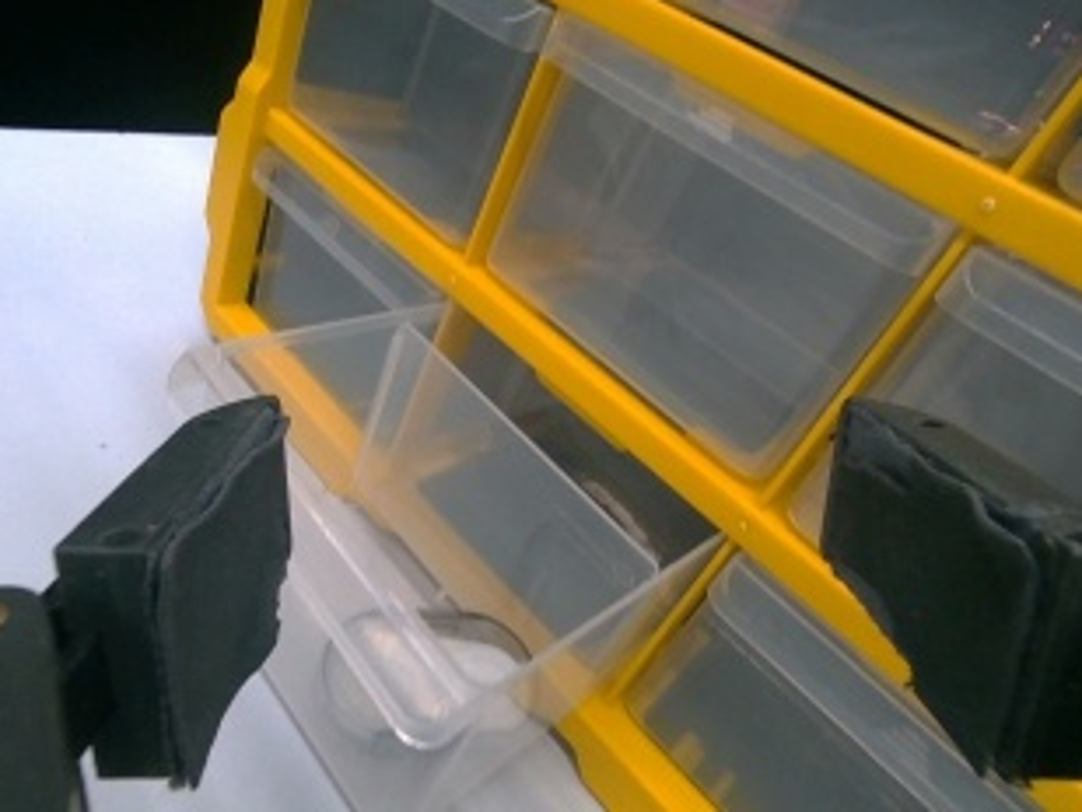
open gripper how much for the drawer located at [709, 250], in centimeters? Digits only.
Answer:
7.9
